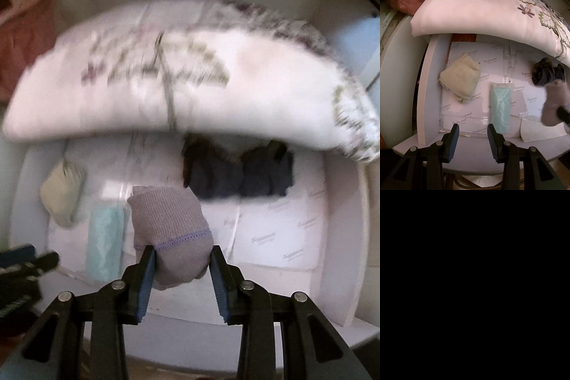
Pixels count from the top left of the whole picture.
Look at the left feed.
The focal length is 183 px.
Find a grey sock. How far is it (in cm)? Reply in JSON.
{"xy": [171, 229], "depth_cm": 11.3}
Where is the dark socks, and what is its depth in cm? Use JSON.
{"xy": [239, 176], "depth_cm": 19.7}
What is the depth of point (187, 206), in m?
0.127
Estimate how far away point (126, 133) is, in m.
0.269
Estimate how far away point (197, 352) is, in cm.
18.5
